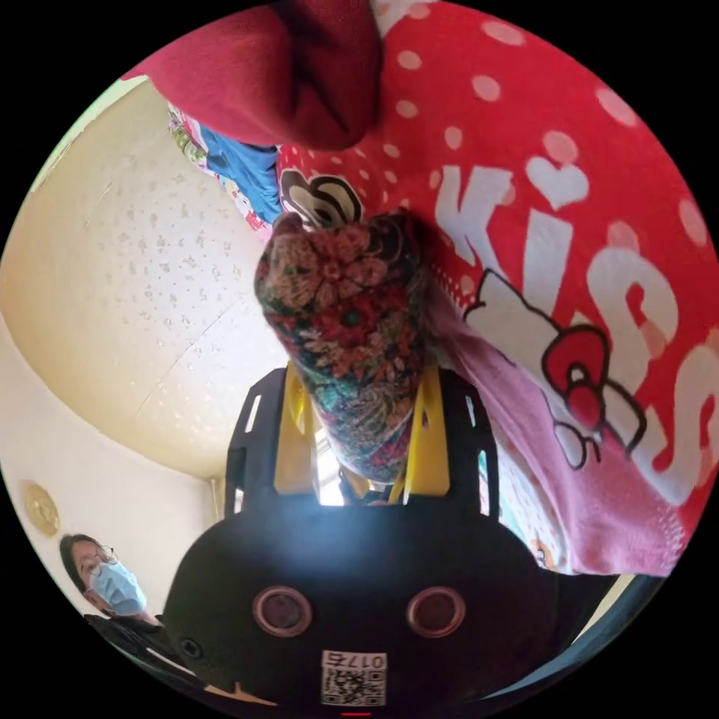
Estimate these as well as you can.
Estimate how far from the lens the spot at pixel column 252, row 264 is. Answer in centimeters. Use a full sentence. The spot at pixel column 252, row 264 has a depth from the camera of 101.5cm.
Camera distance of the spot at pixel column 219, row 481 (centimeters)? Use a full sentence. The distance between the lens and the spot at pixel column 219, row 481 is 190.5cm.
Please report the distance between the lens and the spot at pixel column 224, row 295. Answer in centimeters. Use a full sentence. The spot at pixel column 224, row 295 appears at a camera distance of 103.9cm.
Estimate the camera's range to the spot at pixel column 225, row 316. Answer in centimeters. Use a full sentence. The camera sees the spot at pixel column 225, row 316 at a depth of 111.5cm.
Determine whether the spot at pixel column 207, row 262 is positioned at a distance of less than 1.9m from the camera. yes
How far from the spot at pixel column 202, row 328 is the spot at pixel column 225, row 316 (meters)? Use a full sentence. The spot at pixel column 225, row 316 and the spot at pixel column 202, row 328 sit about 0.168m from each other.
